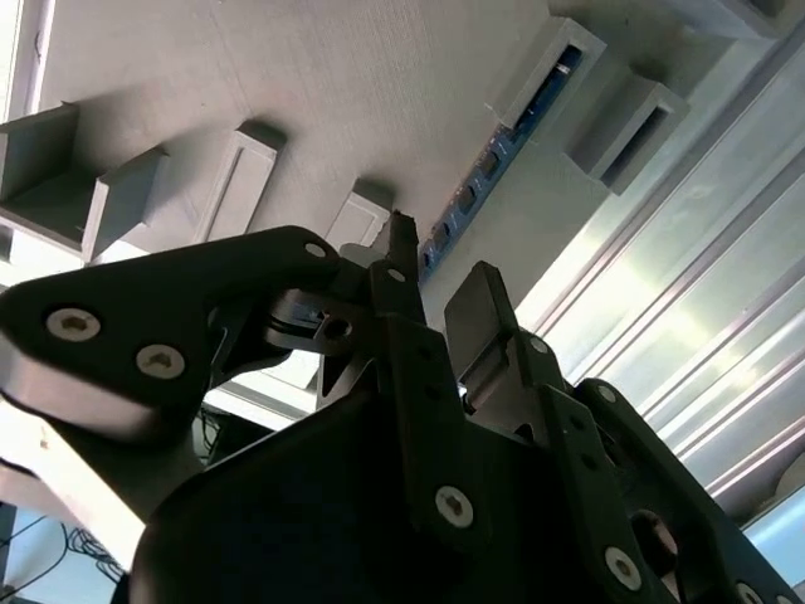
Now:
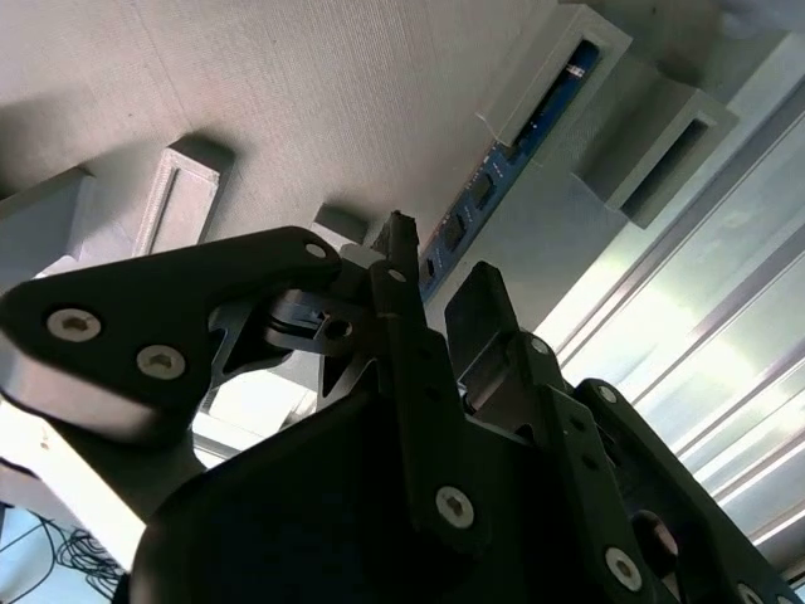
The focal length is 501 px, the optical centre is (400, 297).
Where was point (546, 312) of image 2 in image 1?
[542, 272]
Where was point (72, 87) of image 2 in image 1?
[157, 81]
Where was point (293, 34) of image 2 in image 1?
[339, 39]
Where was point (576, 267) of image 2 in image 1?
[567, 233]
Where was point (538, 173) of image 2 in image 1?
[535, 152]
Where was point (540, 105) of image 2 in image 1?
[535, 95]
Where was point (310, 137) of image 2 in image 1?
[348, 122]
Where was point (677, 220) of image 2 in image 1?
[650, 193]
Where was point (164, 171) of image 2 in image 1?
[231, 149]
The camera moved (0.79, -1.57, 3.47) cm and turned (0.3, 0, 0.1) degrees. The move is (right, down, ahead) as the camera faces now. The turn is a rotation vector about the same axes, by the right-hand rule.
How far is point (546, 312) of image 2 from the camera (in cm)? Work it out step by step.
In image 1: (542, 272)
Lens distortion: small
Corrected for the turn = (542, 272) rotated by (-0.3, 0, -0.1) degrees = (542, 274)
Disparity in y = 274 - 312 = -38 px
Pixels from centre = 274 - 297 = -23 px
Depth = (focal length × move down - pixels from centre × move ahead) / disparity = (501 × (-1.57) - (-23) × 3.47) / (-38) = (-786.57 - (-79.81)) / (-38) = -706.76 / (-38) = 18.6 cm
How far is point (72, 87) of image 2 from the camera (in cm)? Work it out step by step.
In image 1: (157, 81)
Lens distortion: small
Corrected for the turn = (157, 81) rotated by (-0.3, 0, -0.1) degrees = (157, 85)
Disparity in x = 157 - 72 = 85 px
Pixels from centre = 157 - 400 = -243 px
Depth = (focal length × move right - pixels from centre × move ahead) / disparity = (501 × 0.79 - (-243) × 3.47) / 85 = (395.79 - (-843.21)) / 85 = 1239 / 85 = 14.6 cm
